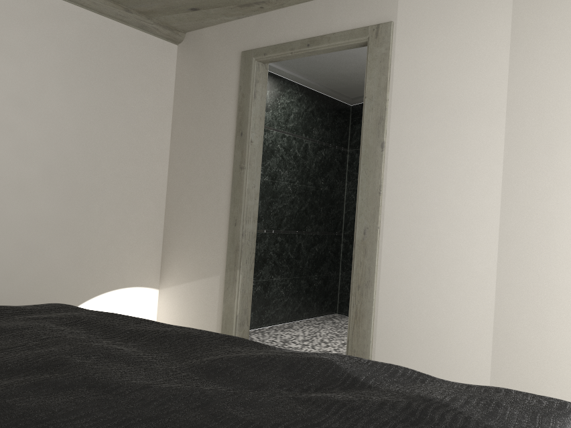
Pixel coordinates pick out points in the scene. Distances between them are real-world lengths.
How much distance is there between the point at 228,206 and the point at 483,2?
8.11 ft

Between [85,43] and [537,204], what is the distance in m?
3.54

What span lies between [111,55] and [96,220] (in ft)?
4.29

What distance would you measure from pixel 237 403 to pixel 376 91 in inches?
107

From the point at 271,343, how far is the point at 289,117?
2.56 metres

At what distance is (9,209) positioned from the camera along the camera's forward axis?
171 inches

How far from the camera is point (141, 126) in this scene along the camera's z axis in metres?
5.16

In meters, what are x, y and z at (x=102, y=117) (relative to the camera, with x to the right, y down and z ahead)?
(-1.41, -0.76, 4.87)

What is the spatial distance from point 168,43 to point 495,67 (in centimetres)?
312

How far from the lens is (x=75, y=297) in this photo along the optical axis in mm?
4771

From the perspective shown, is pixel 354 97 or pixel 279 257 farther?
pixel 354 97

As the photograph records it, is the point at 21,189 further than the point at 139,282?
No

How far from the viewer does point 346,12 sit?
3.96m

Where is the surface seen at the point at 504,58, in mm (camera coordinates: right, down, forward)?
(1251, -897, 3211)

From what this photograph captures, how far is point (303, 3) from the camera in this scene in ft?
14.0

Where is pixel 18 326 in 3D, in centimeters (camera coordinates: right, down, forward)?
(-87, 37, 211)

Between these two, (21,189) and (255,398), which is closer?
(255,398)

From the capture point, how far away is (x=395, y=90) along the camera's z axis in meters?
3.63

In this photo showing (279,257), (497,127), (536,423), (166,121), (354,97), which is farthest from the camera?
(354,97)

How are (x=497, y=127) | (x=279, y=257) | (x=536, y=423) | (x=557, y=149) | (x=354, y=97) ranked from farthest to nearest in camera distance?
(x=354, y=97) > (x=279, y=257) > (x=497, y=127) > (x=557, y=149) > (x=536, y=423)

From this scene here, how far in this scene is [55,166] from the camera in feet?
15.0

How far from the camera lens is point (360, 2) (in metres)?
3.87

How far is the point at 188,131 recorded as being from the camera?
5.22m
